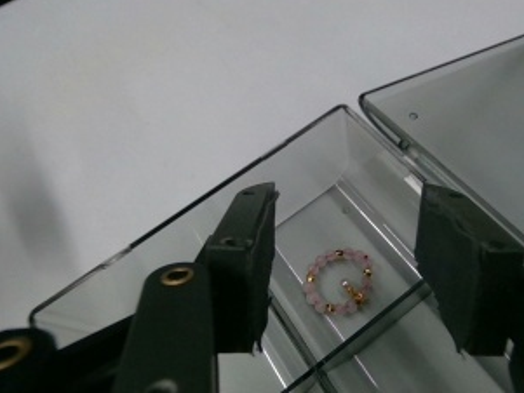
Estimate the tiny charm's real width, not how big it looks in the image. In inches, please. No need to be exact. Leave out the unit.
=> 1
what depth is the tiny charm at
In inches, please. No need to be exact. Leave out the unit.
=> 6
